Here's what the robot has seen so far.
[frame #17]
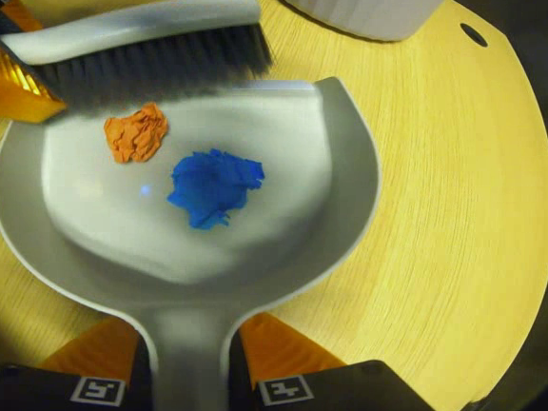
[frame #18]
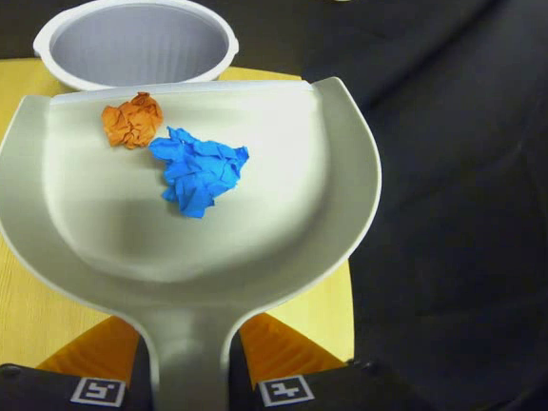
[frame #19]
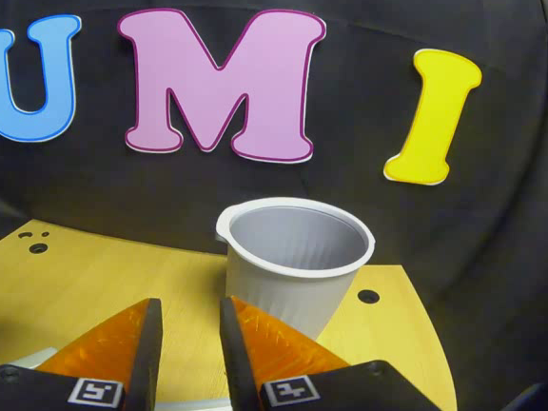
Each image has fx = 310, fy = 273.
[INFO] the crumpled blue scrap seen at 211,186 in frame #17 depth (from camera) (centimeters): 16.2
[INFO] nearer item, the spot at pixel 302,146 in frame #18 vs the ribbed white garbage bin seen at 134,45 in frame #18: spot at pixel 302,146 in frame #18
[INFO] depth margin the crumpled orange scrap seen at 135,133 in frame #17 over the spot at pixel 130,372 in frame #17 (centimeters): 7.7
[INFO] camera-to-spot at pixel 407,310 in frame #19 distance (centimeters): 59.0
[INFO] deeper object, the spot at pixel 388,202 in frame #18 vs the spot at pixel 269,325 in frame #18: spot at pixel 388,202 in frame #18
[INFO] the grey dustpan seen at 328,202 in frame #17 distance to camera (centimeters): 17.2
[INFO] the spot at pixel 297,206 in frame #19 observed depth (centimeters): 56.1
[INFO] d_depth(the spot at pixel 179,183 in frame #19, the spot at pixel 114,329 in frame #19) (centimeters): 49.5
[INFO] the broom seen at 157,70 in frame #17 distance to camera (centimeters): 13.6
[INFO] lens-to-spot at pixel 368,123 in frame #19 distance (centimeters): 53.9
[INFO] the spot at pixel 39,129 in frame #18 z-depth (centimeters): 13.9
